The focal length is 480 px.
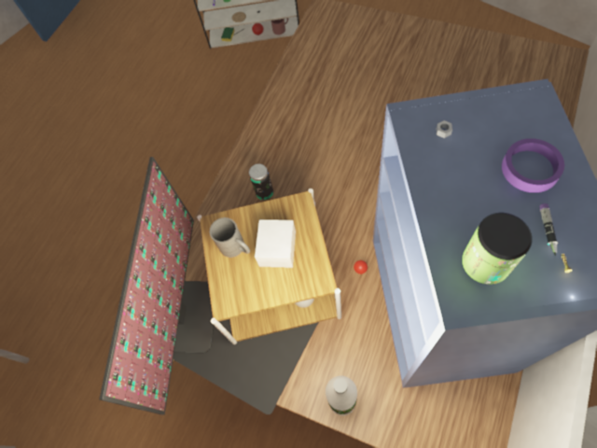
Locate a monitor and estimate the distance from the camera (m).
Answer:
[156, 302], 1.211 m

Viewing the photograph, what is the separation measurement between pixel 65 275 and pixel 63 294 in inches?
3.90

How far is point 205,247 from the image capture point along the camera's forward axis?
1.290m

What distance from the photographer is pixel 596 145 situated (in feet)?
4.266

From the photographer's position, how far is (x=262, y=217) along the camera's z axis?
1.314 m

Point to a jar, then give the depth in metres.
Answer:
(261, 181), 1.511 metres

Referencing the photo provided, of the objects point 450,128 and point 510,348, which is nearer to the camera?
point 450,128

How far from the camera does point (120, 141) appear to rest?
277.0cm

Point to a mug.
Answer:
(224, 233)

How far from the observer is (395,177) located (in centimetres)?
104.1

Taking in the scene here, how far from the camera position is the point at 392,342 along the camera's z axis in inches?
54.00

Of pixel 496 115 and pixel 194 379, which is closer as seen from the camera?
pixel 496 115

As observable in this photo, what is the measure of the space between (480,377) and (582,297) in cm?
64.8

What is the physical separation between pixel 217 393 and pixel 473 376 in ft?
3.973

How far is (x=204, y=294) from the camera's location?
4.848 ft

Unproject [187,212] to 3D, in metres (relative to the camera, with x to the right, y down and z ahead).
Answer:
(-0.336, -0.035, 1.447)

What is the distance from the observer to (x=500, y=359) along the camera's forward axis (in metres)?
1.061

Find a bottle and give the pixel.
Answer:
(341, 395)

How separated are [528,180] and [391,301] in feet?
2.237

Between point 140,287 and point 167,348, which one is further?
point 167,348

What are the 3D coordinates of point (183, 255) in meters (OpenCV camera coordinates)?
(-0.339, 0.092, 1.412)
